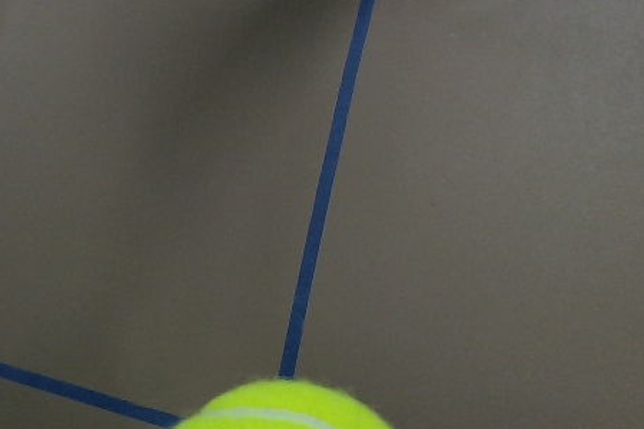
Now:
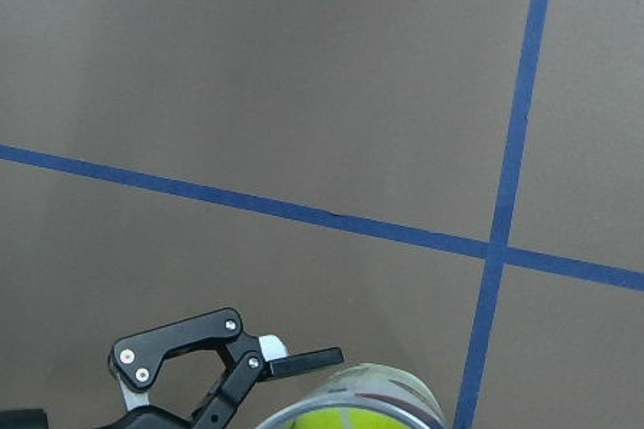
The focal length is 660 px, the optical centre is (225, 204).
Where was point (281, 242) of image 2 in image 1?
[88, 428]
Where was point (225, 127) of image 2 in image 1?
[47, 316]
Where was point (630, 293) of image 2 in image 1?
out of view
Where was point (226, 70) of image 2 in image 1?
[52, 262]
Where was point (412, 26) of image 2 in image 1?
[211, 236]
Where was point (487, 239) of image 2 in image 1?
out of view
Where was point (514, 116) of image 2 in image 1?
[289, 326]
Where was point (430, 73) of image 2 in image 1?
[223, 280]
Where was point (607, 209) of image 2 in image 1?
hidden
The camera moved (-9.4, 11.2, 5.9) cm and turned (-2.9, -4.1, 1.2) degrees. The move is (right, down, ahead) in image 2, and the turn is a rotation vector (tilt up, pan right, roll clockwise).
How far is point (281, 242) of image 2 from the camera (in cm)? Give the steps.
In image 1: (88, 428)
Lens distortion: small
With the camera's turn undone = (88, 428) rotated by (2.9, 4.1, -1.2) degrees = (143, 391)
Disparity in y = 391 − 242 = 149 px
Pixels from centre = 391 − 204 = 187 px
Depth = (focal length × move down − pixels from centre × move ahead) ÷ disparity = (660 × 11.2 − 187 × 5.9) ÷ 149 = (7392 − 1103.3) ÷ 149 = 6288.7 ÷ 149 = 42.2 cm
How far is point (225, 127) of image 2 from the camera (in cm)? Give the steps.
In image 1: (47, 316)
Lens distortion: small
With the camera's turn undone = (47, 316) rotated by (2.9, 4.1, -1.2) degrees = (100, 283)
Disparity in y = 283 − 127 = 156 px
Pixels from centre = 283 − 204 = 79 px
Depth = (focal length × move down − pixels from centre × move ahead) ÷ disparity = (660 × 11.2 − 79 × 5.9) ÷ 156 = (7392 − 466.1) ÷ 156 = 6925.9 ÷ 156 = 44.4 cm
